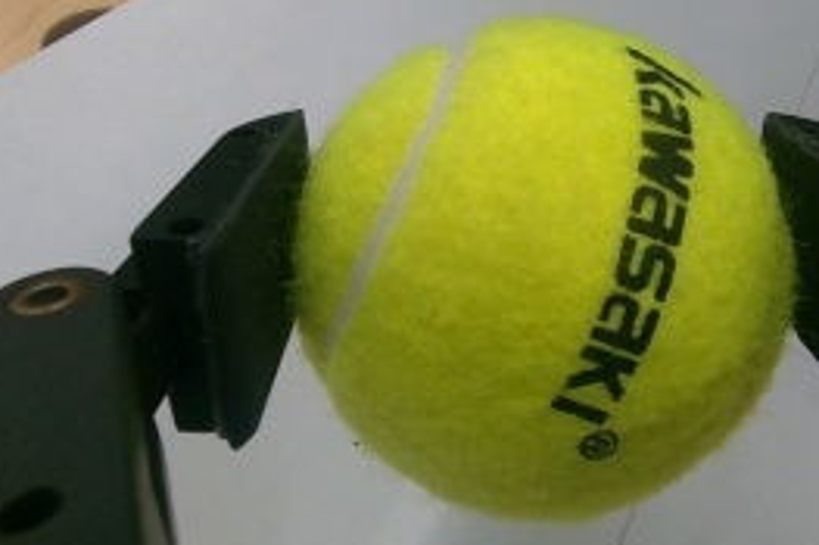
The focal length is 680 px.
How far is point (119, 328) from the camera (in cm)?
6.8
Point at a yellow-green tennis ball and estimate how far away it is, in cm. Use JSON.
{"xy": [546, 241], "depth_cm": 7.4}
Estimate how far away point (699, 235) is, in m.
0.079
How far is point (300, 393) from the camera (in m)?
0.207
